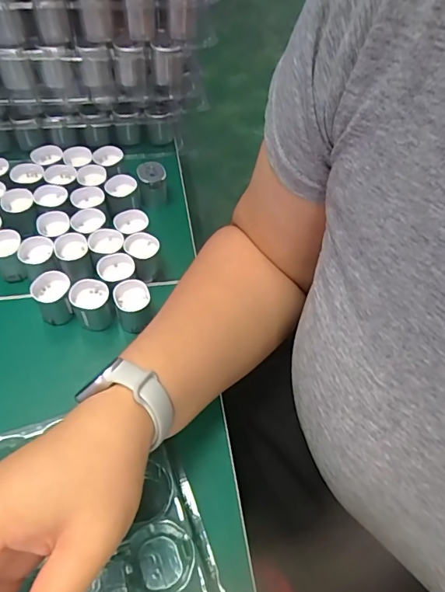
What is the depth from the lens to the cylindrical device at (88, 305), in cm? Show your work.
Edge pixels: (91, 278), (91, 330)
Real size parallel to the image plane ≈ 4.3 cm
Size in the image = 330 - 278 = 52 px
Focal length ≈ 450 px
Distance = focal length × real size / size in the image = 450 × 4.3 / 52 = 37.2 cm
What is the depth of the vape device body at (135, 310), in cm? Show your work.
Edge pixels: (132, 279), (133, 334)
Real size parallel to the image plane ≈ 4.6 cm
Size in the image = √((133 - 132)² + (334 - 279)²) = 55 px
Distance = focal length × real size / size in the image = 450 × 4.6 / 55 = 37.6 cm
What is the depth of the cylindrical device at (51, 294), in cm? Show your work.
Edge pixels: (52, 270), (52, 325)
Real size parallel to the image plane ≈ 4.6 cm
Size in the image = 325 - 270 = 55 px
Distance = focal length × real size / size in the image = 450 × 4.6 / 55 = 37.6 cm
